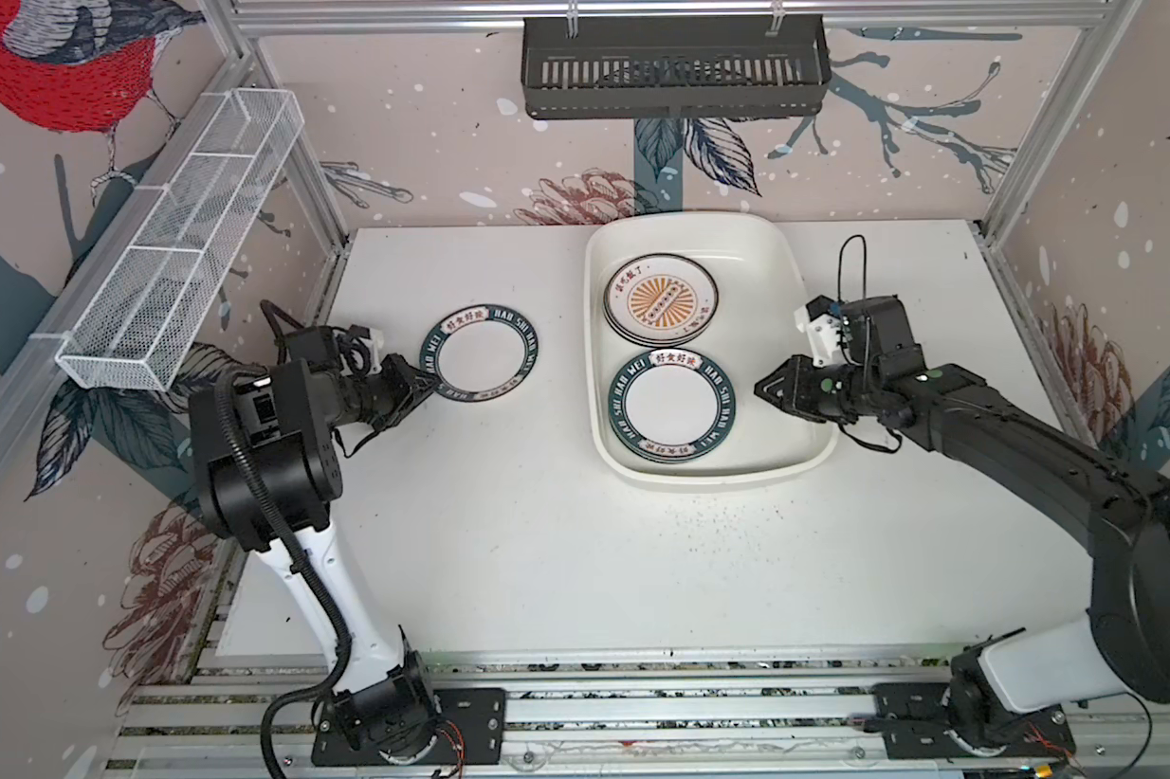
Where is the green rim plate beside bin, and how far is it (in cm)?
(674, 405), 98.3 cm
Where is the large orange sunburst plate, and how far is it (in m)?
(655, 298), 1.106 m
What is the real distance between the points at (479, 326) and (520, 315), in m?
0.07
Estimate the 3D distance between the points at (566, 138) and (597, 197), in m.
0.13
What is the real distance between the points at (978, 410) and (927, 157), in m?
0.69
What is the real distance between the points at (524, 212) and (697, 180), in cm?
31.8
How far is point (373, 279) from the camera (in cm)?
118.3
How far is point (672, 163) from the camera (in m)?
1.18
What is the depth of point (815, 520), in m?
0.90
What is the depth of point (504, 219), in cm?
125.4
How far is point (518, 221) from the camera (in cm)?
127.0
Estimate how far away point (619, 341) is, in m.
1.07
